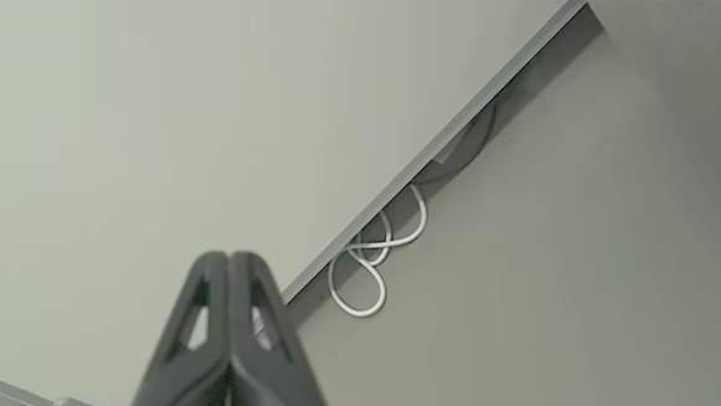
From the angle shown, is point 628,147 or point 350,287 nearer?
point 628,147

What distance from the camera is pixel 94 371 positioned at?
0.90 m

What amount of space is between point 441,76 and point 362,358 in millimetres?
379

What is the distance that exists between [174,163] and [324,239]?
24.3 centimetres

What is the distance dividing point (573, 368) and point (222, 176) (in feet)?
1.49

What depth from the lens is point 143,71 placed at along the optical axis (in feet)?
2.23

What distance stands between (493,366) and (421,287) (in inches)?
6.64

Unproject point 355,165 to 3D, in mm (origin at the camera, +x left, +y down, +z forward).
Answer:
(10, -49, 820)

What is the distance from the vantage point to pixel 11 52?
2.053 ft

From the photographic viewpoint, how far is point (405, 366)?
0.78 metres

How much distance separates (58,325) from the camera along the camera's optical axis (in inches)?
32.86

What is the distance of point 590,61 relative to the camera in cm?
82.8

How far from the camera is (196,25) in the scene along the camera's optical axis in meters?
0.67

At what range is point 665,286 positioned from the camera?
606 mm

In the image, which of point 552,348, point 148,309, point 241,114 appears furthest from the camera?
point 148,309

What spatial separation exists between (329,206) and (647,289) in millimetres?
388

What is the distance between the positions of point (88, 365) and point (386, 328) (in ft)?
1.55

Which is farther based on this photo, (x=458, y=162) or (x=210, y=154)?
(x=458, y=162)

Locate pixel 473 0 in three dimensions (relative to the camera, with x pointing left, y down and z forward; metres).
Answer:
(-0.124, -0.231, 0.748)

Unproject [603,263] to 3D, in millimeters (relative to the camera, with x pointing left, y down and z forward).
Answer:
(-238, 62, 663)

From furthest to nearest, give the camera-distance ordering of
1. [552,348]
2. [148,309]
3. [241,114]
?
[148,309] → [241,114] → [552,348]

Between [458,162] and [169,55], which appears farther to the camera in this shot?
[458,162]

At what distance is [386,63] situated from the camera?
0.76m
